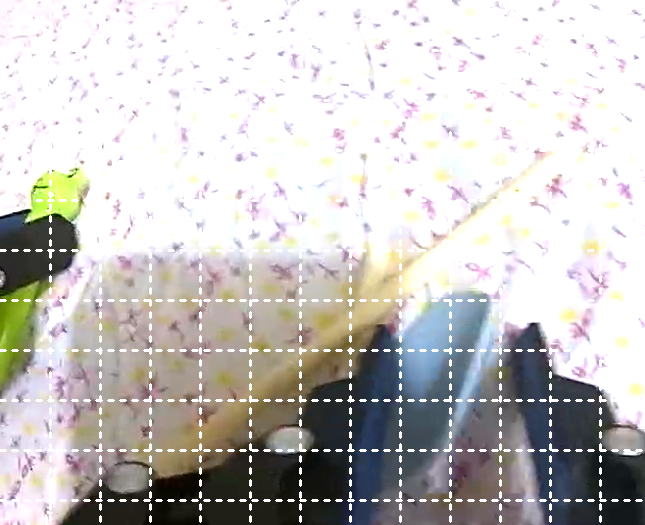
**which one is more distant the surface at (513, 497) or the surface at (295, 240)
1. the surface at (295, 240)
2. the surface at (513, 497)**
1

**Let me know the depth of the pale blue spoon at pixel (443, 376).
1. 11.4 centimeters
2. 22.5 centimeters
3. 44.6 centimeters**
1

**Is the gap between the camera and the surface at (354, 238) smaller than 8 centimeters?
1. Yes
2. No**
2

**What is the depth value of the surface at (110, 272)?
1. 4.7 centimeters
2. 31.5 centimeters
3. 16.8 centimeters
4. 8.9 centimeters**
3

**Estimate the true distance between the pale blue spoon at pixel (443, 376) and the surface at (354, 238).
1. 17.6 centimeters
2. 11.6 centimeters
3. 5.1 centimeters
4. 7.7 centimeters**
3

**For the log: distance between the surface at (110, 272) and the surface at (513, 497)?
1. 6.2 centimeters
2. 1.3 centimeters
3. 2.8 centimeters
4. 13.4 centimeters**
4

